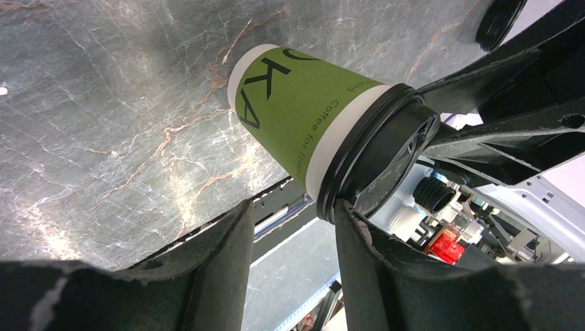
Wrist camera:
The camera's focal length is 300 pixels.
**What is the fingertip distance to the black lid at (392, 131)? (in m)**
The black lid at (392, 131) sits 0.059 meters from the gripper's fingertips.

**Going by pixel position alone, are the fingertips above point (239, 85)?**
No.

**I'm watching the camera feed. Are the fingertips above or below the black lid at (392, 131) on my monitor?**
The fingertips appear below the black lid at (392, 131) in the 2D image.

